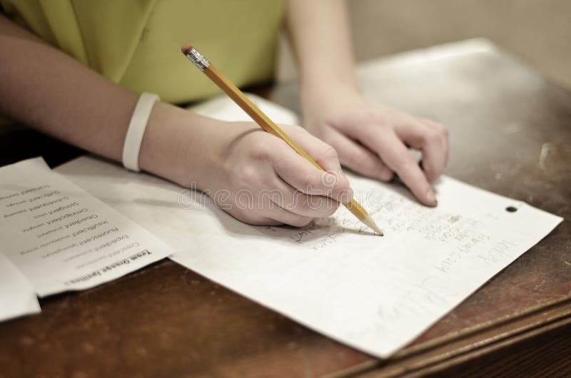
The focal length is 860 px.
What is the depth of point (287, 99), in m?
0.711
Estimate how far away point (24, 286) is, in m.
0.456
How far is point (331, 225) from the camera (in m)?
0.526
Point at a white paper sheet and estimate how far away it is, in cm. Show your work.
Position in the image: (335, 251)
Edges: (57, 169), (542, 237)
Span in pixels = √((542 - 57)² + (237 - 169)²) = 490 px
Real span ≈ 28.3 cm
Depth = focal length × real span / span in pixels = 860 × 28.3 / 490 = 49.7 cm
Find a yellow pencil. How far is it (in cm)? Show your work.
Position in the image: (265, 122)
Edges: (183, 46), (381, 232)
Span in pixels = √((381 - 183)² + (232 - 46)²) = 272 px
Real span ≈ 16.0 cm
Depth = focal length × real span / span in pixels = 860 × 16.0 / 272 = 50.6 cm
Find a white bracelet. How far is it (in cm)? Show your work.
Position in the image: (137, 130)
Edges: (127, 168), (148, 93)
Span in pixels = √((148 - 127)² + (168 - 93)²) = 78 px
Real span ≈ 5.0 cm
Depth = focal length × real span / span in pixels = 860 × 5.0 / 78 = 55.1 cm
